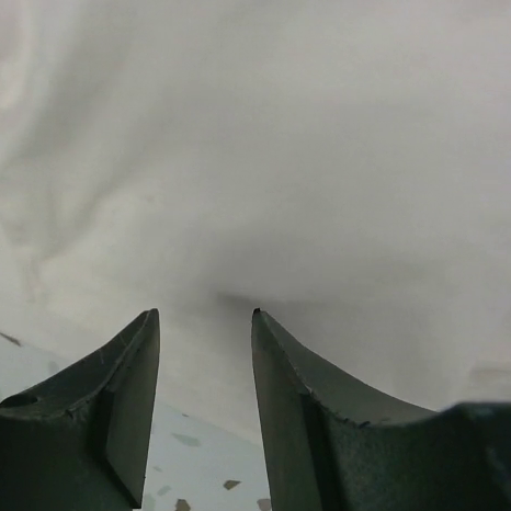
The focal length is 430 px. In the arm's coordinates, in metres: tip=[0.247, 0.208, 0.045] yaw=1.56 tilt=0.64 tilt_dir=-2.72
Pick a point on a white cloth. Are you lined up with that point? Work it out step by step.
White cloth: pixel (327, 165)
Where the gripper would land, going straight down: (230, 287)
Error right in the picture ≈ 0.036 m
Error up in the picture ≈ 0.051 m
Picture right, in the arm's axes = (cos(yaw), sin(yaw)) = (cos(1.56), sin(1.56)) = (0.011, 1.000)
Picture up, in the arm's axes = (-sin(yaw), cos(yaw)) = (-1.000, 0.011)
Move = error right × picture right + error up × picture up = 0.036 × (0.011, 1.000) + 0.051 × (-1.000, 0.011) = (-0.051, 0.037) m
Target = tip + move = (0.247, 0.208) + (-0.051, 0.037) = (0.196, 0.245) m
Length of the move = √((-0.051)² + 0.037²) = 0.063 m
Lined up (within 0.02 m)? 0.063 ≥ 0.02, so no
